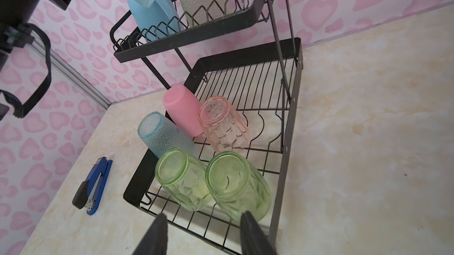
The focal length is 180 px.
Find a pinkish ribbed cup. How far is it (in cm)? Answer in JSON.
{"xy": [221, 123], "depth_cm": 30.3}
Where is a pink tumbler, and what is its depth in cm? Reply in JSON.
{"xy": [182, 106], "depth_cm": 37.6}
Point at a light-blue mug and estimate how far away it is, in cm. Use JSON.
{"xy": [150, 15], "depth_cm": 32.5}
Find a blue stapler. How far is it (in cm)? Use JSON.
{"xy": [94, 186], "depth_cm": 51.7}
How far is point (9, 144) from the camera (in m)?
0.621
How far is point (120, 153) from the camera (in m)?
0.598
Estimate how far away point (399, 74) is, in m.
0.320
